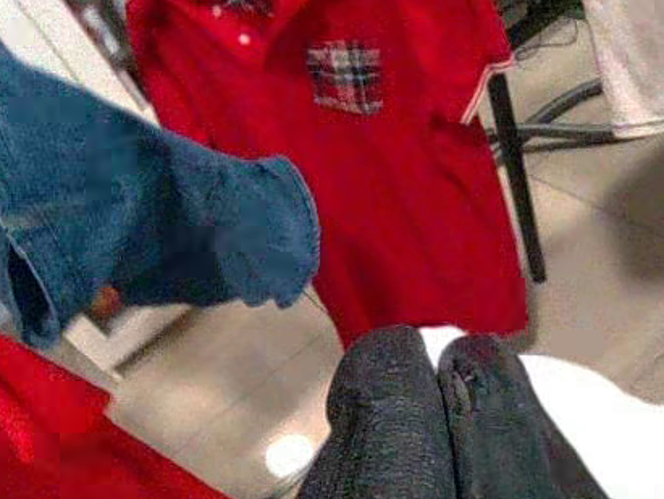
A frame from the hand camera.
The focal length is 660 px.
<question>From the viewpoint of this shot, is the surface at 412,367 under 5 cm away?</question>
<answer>No</answer>
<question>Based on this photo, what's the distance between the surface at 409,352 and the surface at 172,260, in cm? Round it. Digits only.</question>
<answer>64</answer>
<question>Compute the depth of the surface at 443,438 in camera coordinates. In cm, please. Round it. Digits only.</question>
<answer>7</answer>
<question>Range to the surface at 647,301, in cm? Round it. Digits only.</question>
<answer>105</answer>
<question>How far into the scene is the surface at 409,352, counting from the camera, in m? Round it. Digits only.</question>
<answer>0.08</answer>
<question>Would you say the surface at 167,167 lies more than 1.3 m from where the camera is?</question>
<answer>No</answer>
